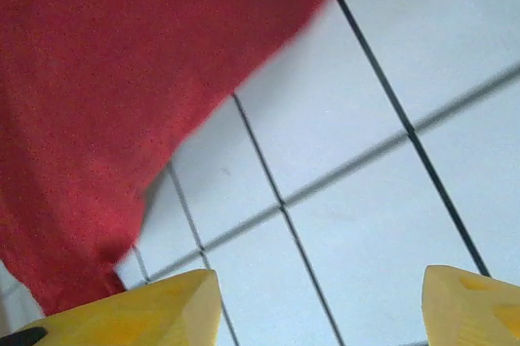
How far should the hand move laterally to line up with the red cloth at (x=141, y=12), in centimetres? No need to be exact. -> left: 12 cm
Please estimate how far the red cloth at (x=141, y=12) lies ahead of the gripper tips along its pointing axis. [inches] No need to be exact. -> ~9 in
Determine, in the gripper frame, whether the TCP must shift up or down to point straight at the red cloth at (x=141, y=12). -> up
